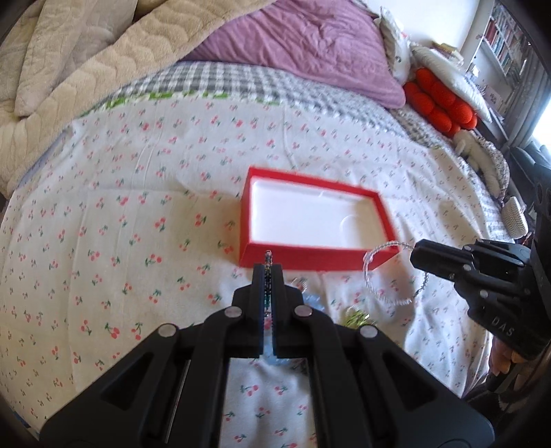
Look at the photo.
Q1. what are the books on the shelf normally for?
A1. They're normally used for reading.

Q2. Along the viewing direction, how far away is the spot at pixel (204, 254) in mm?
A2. Approximately 202 mm

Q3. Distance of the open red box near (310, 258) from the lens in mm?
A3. Approximately 201 mm

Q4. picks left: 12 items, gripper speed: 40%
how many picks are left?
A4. There are 12 items left to pick.

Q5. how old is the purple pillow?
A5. can't tell from a photo

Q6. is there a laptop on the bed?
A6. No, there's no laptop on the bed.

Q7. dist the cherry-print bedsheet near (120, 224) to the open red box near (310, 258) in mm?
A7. Approximately 210 mm

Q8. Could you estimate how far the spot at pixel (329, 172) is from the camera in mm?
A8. Approximately 316 mm

